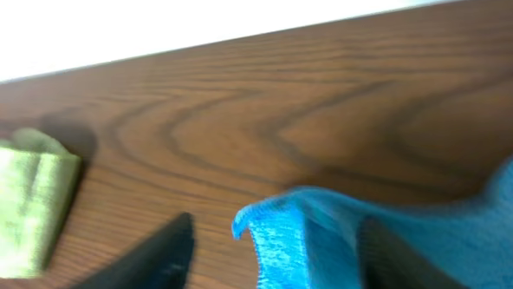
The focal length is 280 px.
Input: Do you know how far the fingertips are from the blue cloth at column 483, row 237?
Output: 11.3 cm
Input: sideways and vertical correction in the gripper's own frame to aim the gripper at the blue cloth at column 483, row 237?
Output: 10.3 cm to the right, 3.3 cm down
